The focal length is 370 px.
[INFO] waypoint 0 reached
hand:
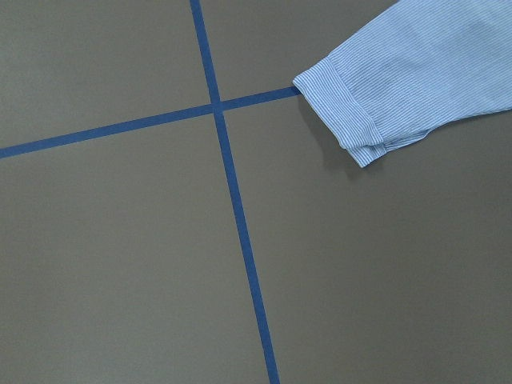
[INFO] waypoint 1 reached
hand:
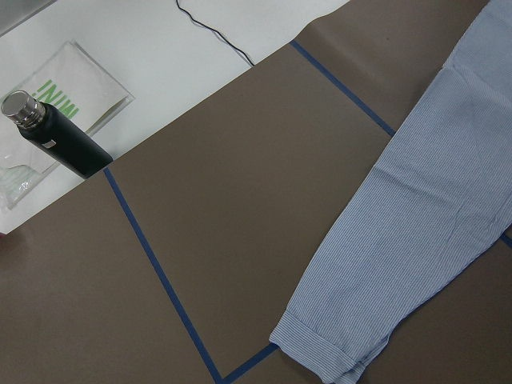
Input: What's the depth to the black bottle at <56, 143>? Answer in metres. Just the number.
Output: 0.613
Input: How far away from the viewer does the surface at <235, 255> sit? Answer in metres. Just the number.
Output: 0.535
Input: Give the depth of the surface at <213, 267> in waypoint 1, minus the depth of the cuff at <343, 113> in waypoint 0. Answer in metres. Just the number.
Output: 0.156
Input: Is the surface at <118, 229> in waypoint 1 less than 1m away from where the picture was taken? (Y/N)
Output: Y
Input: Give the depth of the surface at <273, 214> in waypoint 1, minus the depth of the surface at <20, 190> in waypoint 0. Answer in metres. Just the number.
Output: 0.165
